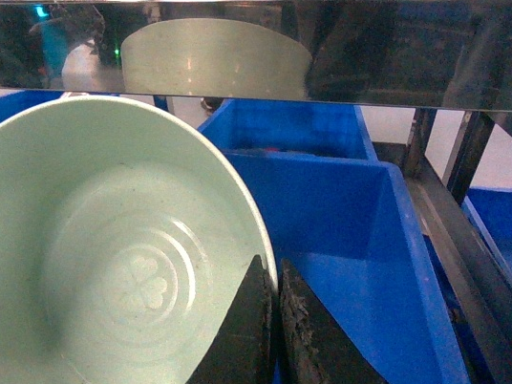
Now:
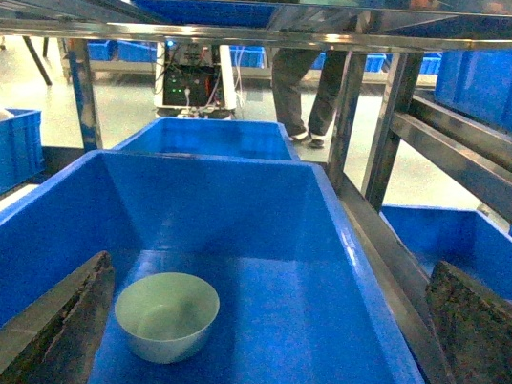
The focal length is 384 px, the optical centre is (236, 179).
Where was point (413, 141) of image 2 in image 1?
[508, 126]
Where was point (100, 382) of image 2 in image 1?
hidden
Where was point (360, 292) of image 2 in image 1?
[433, 339]
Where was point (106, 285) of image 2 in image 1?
on the gripper
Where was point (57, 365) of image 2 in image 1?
on the gripper
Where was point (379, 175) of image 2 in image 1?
[466, 159]
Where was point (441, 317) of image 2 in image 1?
on the gripper
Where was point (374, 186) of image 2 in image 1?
[460, 172]
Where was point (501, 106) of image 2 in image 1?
out of view
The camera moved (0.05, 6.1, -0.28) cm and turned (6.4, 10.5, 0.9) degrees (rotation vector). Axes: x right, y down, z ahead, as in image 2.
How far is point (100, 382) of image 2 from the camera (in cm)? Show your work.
Same point in image 1: hidden, so can't triangulate
Estimated depth ≈ 39.5 cm
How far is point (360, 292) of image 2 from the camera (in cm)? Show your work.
Same point in image 1: (433, 339)
Lens distortion: small
Without the rotation = (433, 339) rotated by (-6.4, -10.5, -0.9) degrees = (361, 375)
Shift in y = 375 - 292 = 83 px
Pixels from centre = 375 - 179 = 196 px
Depth = (focal length × move down - pixels from centre × move ahead) / shift = (384 × 6.1 - 196 × (-0.28)) / 83 = (2342.4 - (-54.88)) / 83 = 2397.28 / 83 = 28.9 cm
